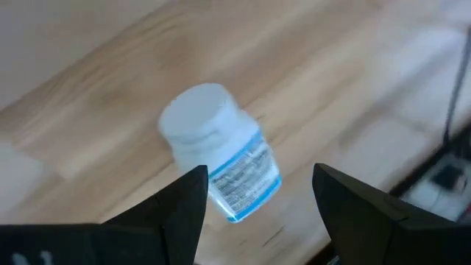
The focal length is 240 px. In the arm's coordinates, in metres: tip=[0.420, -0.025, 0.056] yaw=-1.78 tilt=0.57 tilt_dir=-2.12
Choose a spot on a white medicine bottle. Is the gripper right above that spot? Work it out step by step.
White medicine bottle: at (211, 132)
Where the gripper would land: (233, 148)
Gap right in the image ≈ -0.011 m
Gap up in the image ≈ 0.011 m
Image right, in the arm's axes = (cos(yaw), sin(yaw)) = (cos(-1.78), sin(-1.78)) = (-0.208, -0.978)
Image up, in the arm's axes = (-sin(yaw), cos(yaw)) = (0.978, -0.208)
Move = gap right * image right + gap up * image up = -0.011 * (-0.208, -0.978) + 0.011 * (0.978, -0.208) = (0.013, 0.008) m
Goal = tip + move = (0.420, -0.025) + (0.013, 0.008) = (0.433, -0.017) m
Distance to move = sqrt(0.013^2 + 0.008^2) = 0.015 m
Lined up (within 0.02 m)? 0.015 < 0.02, so yes
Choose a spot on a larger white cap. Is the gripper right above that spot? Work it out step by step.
Larger white cap: at (202, 112)
Where the gripper would land: (233, 148)
Gap right in the image ≈ -0.010 m
Gap up in the image ≈ 0.017 m
Image right, in the arm's axes = (cos(yaw), sin(yaw)) = (cos(-1.78), sin(-1.78)) = (-0.208, -0.978)
Image up, in the arm's axes = (-sin(yaw), cos(yaw)) = (0.978, -0.208)
Move = gap right * image right + gap up * image up = -0.010 * (-0.208, -0.978) + 0.017 * (0.978, -0.208) = (0.019, 0.006) m
Goal = tip + move = (0.420, -0.025) + (0.019, 0.006) = (0.439, -0.019) m
Distance to move = sqrt(0.019^2 + 0.006^2) = 0.01992 m
Lined up (within 0.02 m)? 0.01992 < 0.02, so yes
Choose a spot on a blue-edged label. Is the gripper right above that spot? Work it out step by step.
Blue-edged label: at (246, 179)
Where the gripper would land: (233, 148)
Gap right in the image ≈ 0.007 m
Gap up in the image ≈ -0.023 m
Image right, in the arm's axes = (cos(yaw), sin(yaw)) = (cos(-1.78), sin(-1.78)) = (-0.208, -0.978)
Image up, in the arm's axes = (-sin(yaw), cos(yaw)) = (0.978, -0.208)
Move = gap right * image right + gap up * image up = 0.007 * (-0.208, -0.978) + (-0.023) * (0.978, -0.208) = (-0.024, -0.002) m
Goal = tip + move = (0.420, -0.025) + (-0.024, -0.002) = (0.396, -0.027) m
Distance to move = sqrt((-0.024)^2 + (-0.002)^2) = 0.024 m
Lined up (within 0.02 m)? 0.024 >= 0.02, so no
